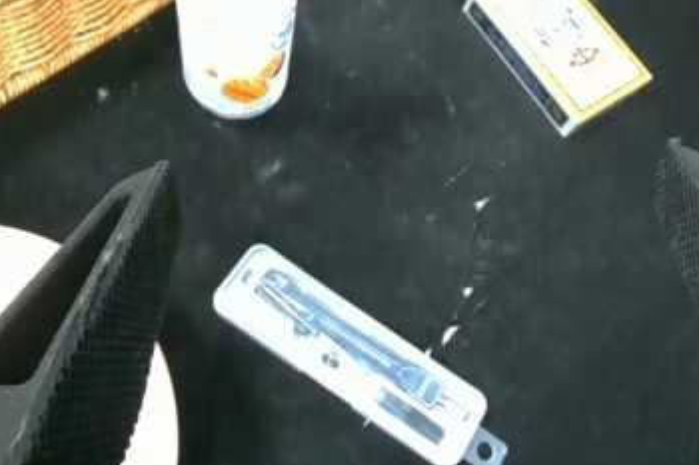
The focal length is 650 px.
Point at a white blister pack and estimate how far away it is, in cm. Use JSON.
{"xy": [282, 308], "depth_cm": 28.0}
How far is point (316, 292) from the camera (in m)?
0.286
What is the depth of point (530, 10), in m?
0.364
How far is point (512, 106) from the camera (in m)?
0.357
